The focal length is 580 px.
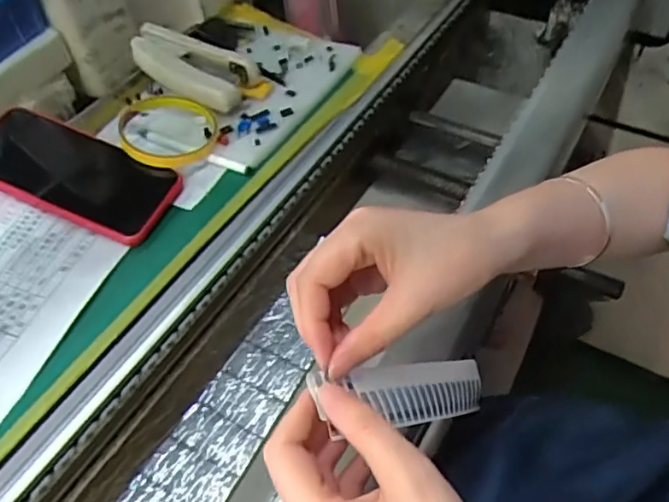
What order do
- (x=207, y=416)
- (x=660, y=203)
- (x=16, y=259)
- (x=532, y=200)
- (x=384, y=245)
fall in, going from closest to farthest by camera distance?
(x=384, y=245) < (x=532, y=200) < (x=660, y=203) < (x=16, y=259) < (x=207, y=416)

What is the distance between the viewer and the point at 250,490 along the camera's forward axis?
16.53 inches

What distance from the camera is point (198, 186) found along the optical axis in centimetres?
47.9

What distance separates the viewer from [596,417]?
1.628 feet

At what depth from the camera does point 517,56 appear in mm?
794

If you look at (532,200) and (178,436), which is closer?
(532,200)

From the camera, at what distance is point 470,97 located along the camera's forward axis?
71.5 cm

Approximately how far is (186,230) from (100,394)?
0.482ft

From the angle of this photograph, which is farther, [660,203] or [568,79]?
[568,79]

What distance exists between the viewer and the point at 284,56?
0.559 m

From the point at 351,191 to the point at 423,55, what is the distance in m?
0.167

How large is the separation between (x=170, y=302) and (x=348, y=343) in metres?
0.178

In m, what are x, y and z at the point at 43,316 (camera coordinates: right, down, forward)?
(-0.203, 0.046, 0.403)

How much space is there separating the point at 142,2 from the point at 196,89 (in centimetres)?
26.7

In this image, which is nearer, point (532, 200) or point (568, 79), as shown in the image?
point (532, 200)

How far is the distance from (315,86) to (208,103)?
4.05 inches

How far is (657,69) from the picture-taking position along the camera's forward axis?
687 millimetres

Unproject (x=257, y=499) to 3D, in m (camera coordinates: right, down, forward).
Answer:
(-0.054, 0.175, 0.409)

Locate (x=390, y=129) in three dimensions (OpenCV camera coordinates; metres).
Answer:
(0.058, -0.128, 0.608)

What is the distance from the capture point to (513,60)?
80.2cm

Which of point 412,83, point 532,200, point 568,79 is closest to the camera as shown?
point 532,200

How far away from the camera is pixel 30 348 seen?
39.0 cm

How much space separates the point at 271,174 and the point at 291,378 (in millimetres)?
171
